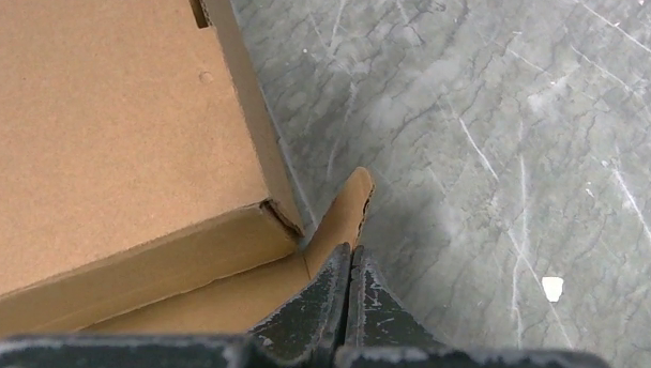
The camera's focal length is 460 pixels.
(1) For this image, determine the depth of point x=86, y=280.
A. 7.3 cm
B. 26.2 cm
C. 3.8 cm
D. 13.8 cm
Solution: D
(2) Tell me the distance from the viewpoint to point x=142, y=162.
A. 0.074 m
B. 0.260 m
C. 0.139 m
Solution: C
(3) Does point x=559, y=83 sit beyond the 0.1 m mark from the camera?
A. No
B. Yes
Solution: B
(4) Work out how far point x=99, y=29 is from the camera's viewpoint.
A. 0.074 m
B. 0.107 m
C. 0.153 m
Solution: C
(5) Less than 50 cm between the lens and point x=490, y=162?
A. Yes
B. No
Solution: A
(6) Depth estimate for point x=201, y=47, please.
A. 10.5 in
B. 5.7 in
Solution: B
